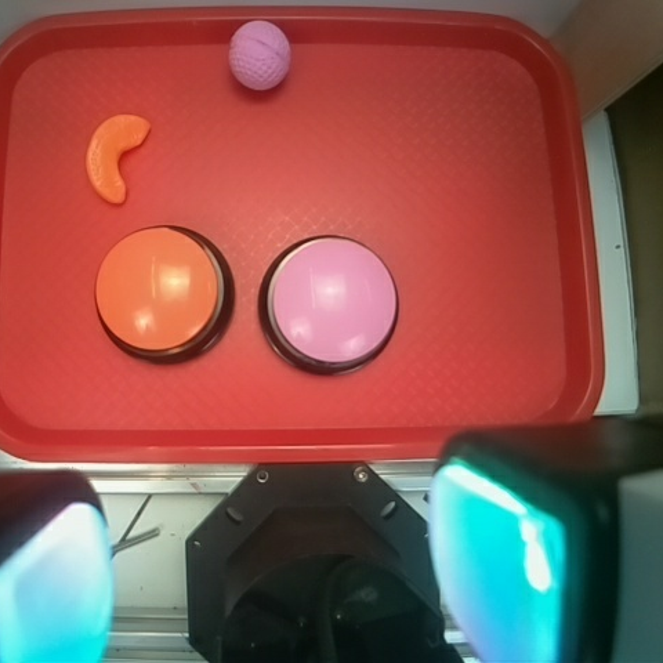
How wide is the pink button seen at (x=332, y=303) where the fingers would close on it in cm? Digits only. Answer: 8.6
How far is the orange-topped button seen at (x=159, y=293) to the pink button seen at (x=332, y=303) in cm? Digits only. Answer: 10.5
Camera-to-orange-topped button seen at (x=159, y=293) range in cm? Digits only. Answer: 27.6
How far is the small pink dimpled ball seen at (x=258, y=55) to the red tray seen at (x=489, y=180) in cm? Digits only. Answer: 17.4
